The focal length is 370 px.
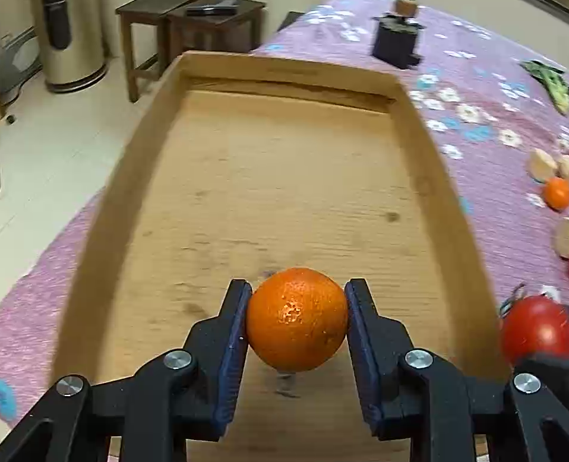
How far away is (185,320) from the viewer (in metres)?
0.181

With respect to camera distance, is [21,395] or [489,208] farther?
[489,208]

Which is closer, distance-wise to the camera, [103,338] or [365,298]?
[365,298]

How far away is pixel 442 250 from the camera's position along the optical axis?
221mm

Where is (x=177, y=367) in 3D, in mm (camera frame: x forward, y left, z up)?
(81, 25, -33)

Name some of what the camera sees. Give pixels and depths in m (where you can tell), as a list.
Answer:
- purple flowered cloth [493, 90]
- shallow wooden tray [125, 185]: 0.205 m
- black box [397, 41]: 0.398 m
- tomato [536, 329]: 0.102 m

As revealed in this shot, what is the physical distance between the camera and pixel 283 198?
24.1 cm

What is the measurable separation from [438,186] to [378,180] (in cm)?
4.7

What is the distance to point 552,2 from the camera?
89.9 centimetres

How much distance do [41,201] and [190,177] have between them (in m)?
1.238

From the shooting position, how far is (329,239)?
22.4 centimetres

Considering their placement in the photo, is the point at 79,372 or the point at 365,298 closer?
the point at 365,298

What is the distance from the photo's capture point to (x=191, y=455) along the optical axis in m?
0.141

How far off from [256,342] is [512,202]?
0.943 ft

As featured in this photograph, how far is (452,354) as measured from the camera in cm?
18.5

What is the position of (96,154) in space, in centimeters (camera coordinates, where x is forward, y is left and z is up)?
(133.0, 76.8, 29.4)

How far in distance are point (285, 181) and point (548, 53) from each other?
1.461 meters

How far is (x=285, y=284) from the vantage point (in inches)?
4.30
